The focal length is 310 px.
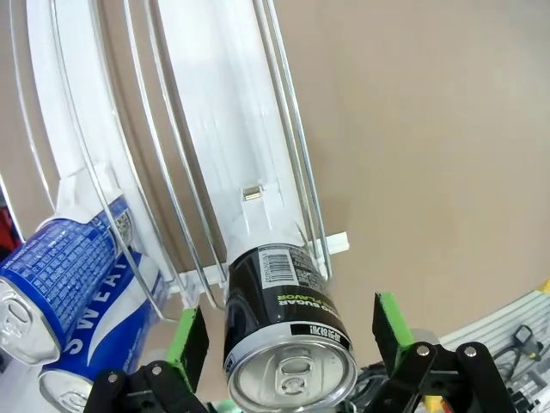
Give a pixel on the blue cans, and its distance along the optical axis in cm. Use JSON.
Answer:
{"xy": [73, 285], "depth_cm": 12.7}

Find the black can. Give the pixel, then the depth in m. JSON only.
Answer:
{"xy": [284, 330], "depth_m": 0.104}

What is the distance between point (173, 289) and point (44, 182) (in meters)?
0.148

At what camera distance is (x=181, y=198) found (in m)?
0.229

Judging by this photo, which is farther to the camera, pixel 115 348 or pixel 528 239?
pixel 528 239

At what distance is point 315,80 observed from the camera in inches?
8.29

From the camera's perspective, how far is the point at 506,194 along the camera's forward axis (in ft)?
0.871

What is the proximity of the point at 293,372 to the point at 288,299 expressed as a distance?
0.028 meters

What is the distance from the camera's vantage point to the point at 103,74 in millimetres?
183

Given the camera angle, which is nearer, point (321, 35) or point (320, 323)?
point (320, 323)

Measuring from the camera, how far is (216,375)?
304mm

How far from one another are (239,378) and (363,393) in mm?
503

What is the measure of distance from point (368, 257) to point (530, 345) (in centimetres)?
66.5

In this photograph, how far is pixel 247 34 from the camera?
0.189m

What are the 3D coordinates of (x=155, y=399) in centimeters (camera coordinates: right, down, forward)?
(-4.1, 5.8, 8.4)

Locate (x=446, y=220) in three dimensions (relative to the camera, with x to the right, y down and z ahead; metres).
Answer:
(0.156, -0.002, 0.267)

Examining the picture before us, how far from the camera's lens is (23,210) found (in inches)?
8.42

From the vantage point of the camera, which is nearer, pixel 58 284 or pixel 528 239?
pixel 58 284

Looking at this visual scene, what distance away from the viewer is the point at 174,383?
0.087 m
